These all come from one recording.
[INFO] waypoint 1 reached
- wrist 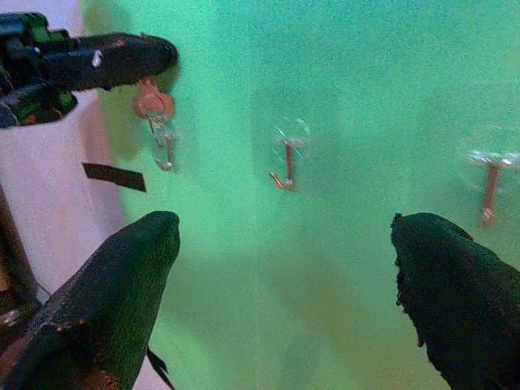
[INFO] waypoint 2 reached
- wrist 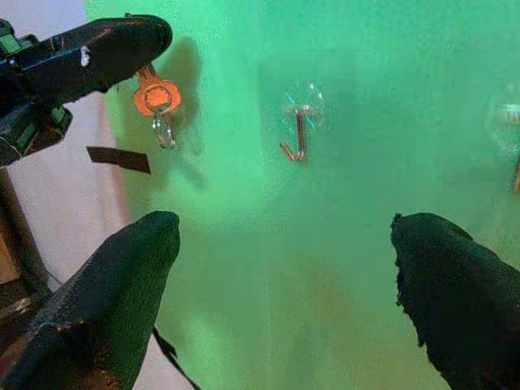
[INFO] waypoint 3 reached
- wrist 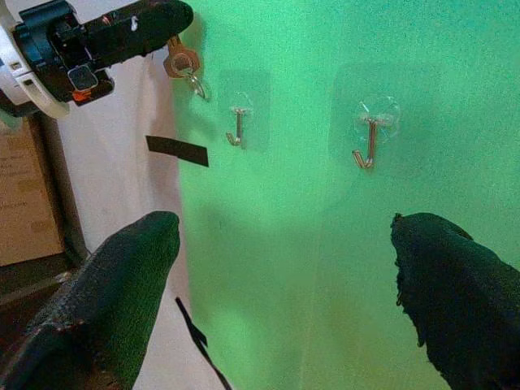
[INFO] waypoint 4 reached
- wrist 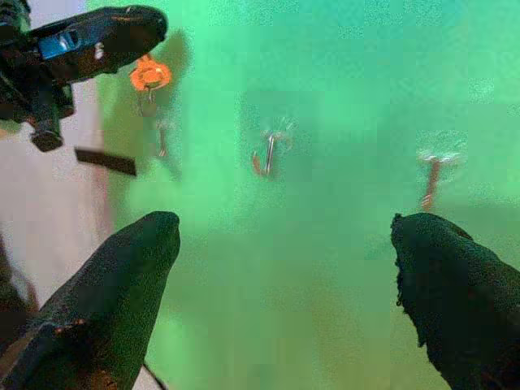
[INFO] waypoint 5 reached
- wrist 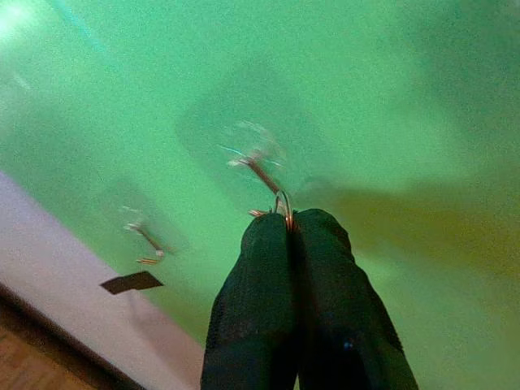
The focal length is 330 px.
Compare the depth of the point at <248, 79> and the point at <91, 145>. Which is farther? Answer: the point at <91, 145>
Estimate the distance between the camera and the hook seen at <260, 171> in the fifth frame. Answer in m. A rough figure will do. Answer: 0.11 m
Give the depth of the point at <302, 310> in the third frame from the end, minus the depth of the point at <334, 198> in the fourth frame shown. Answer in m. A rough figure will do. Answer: 0.06 m
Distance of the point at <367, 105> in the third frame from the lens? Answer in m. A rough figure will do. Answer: 0.17 m
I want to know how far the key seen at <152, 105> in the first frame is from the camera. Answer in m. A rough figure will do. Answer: 0.23 m
